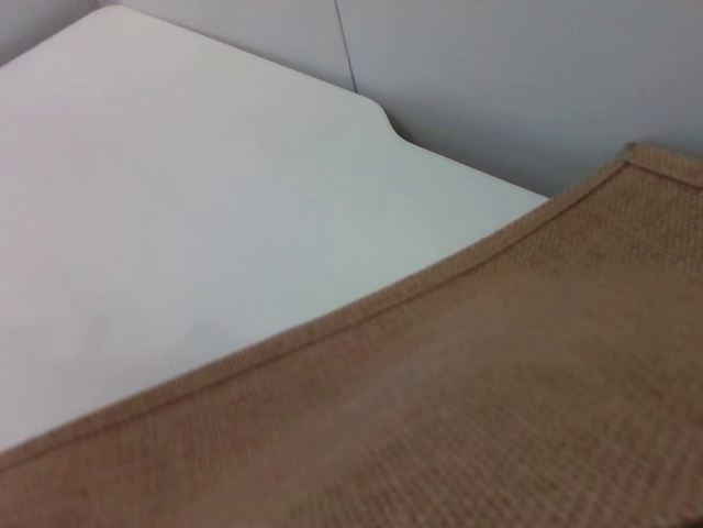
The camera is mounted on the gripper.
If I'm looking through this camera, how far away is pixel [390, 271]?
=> Approx. 36.3 centimeters.
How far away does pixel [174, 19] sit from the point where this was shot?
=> Approx. 63.9 centimeters.
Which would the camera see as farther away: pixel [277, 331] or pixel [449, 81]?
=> Pixel [449, 81].
